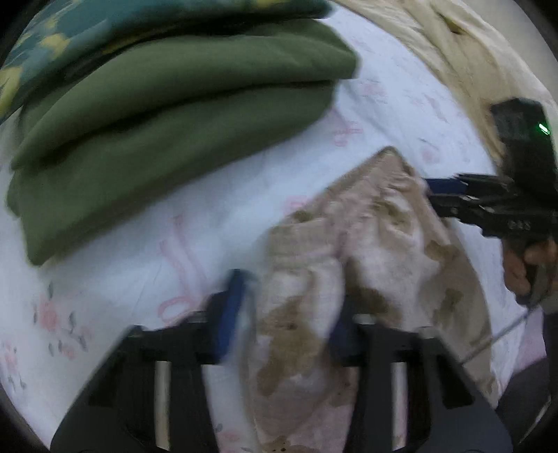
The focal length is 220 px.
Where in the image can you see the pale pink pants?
(380, 244)

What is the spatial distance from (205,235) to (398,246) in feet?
0.37

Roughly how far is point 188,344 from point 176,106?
4.28 inches

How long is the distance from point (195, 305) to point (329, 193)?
0.10m

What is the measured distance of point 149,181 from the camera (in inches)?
3.49

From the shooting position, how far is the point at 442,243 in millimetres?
133

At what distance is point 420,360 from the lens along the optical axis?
5.2cm

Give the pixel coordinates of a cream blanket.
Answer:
(436, 45)

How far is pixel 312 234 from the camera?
0.11 m

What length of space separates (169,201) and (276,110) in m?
0.08

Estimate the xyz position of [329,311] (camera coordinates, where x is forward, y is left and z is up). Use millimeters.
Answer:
(87, -22, -38)

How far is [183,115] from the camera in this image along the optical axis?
0.299ft

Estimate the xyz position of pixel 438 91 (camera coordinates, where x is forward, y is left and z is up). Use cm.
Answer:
(29.4, -33.7, 27.9)

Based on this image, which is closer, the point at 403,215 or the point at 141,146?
the point at 141,146

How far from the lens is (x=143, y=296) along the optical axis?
9.3 cm

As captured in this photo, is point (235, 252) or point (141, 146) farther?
point (235, 252)

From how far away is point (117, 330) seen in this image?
0.08m

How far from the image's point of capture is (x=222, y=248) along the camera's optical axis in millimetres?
115

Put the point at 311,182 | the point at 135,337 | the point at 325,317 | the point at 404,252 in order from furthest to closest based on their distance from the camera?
the point at 311,182
the point at 404,252
the point at 325,317
the point at 135,337
